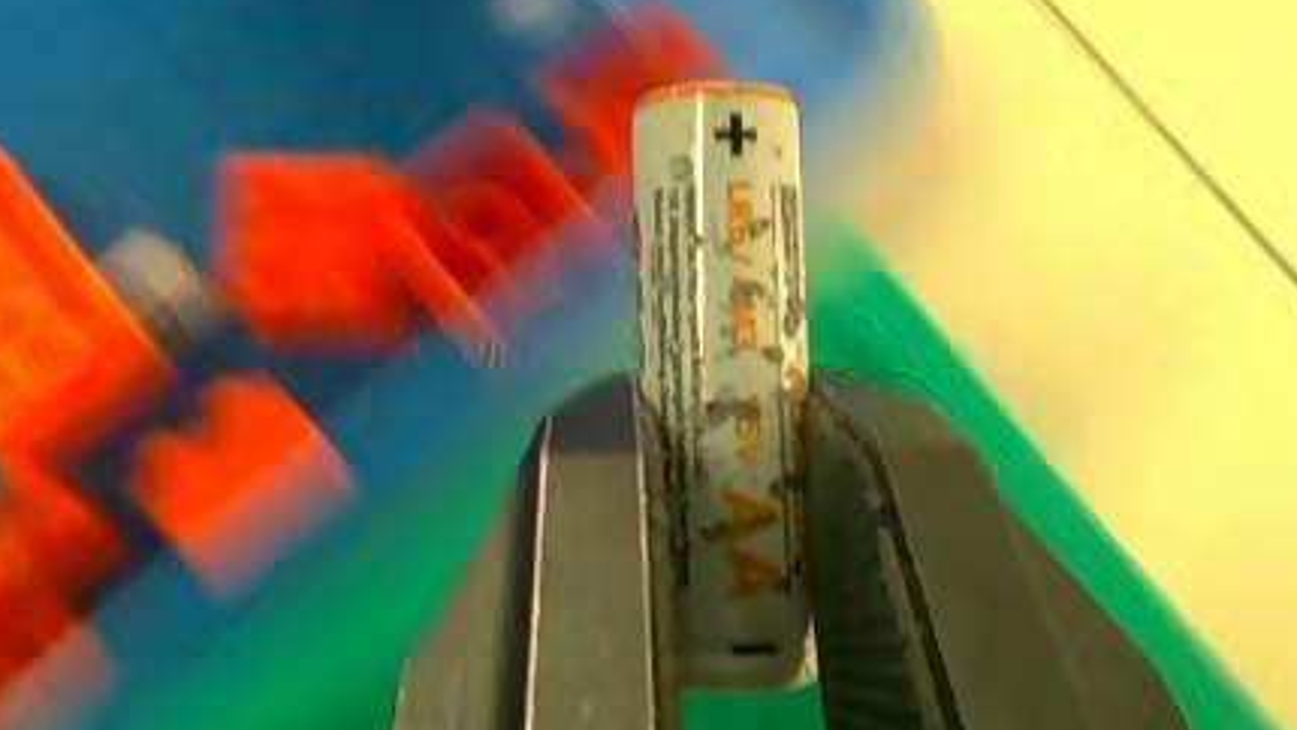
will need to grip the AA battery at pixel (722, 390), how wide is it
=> 0.5 in.
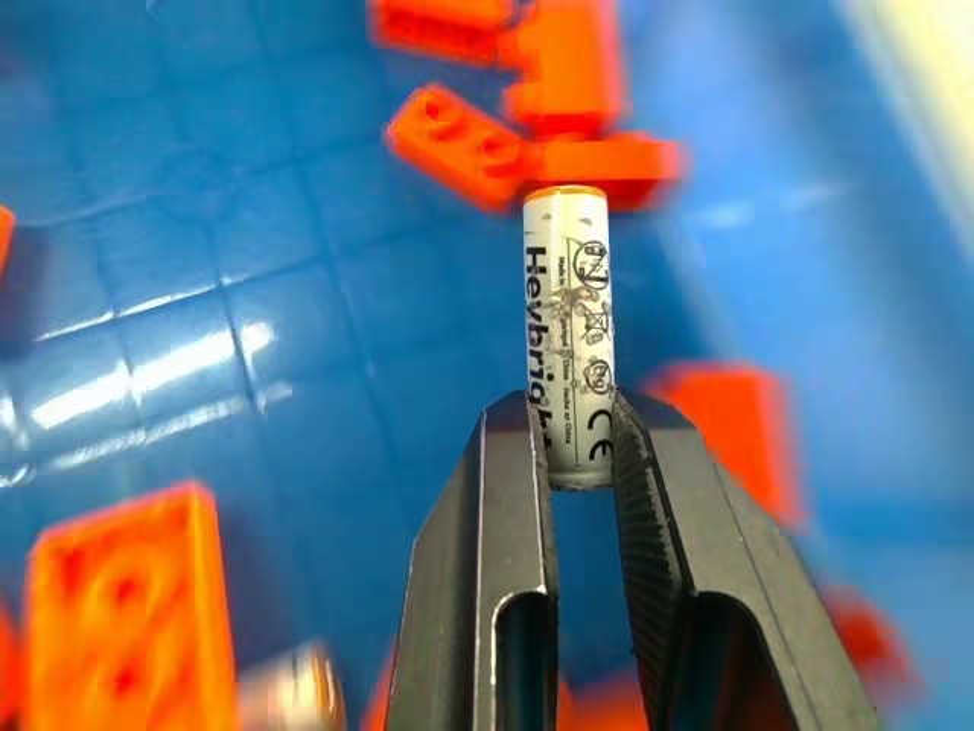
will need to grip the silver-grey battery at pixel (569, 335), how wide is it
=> 0.5 in.
